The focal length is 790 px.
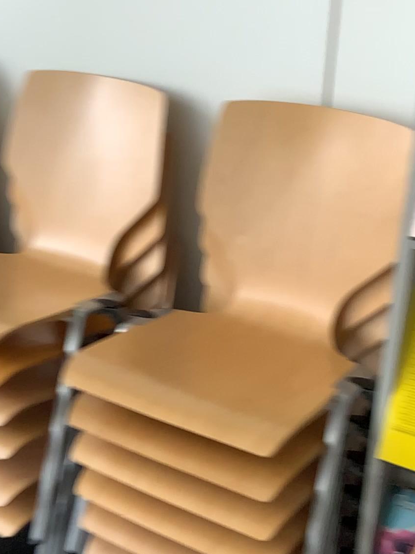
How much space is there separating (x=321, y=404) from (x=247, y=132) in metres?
0.58

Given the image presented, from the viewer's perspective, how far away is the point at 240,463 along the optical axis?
120 cm

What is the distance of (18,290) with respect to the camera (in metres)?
1.64

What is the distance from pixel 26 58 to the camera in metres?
1.86

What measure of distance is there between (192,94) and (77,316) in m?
0.52

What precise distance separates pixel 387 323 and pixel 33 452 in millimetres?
736

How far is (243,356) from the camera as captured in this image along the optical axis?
1.40 m

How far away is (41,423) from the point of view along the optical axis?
1554mm

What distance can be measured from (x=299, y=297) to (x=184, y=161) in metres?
0.42

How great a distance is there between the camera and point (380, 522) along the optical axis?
1.30 m

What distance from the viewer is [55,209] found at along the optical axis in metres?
1.83

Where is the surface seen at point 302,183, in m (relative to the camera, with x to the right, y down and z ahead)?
(0.18, -0.18, 1.51)

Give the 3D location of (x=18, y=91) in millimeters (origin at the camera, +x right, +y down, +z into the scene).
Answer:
(-454, -448, 1932)

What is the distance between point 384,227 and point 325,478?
0.46 m

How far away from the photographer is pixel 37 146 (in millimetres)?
1846

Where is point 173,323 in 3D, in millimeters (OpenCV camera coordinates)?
(-65, 91, 1530)

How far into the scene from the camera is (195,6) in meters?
1.61
